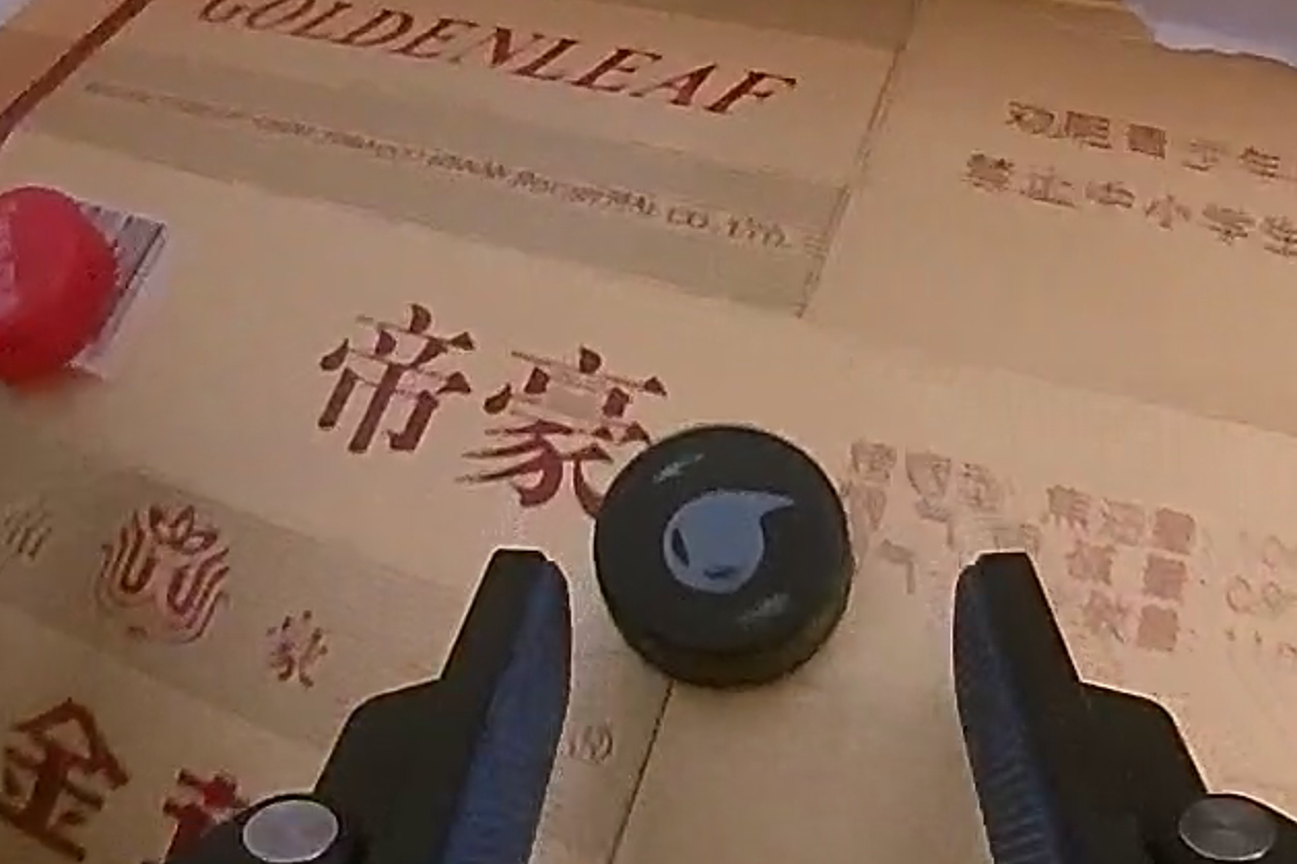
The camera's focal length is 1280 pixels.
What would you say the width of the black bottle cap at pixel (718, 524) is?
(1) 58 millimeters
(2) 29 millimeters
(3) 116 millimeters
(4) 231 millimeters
2
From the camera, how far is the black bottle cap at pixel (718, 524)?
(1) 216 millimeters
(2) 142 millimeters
2
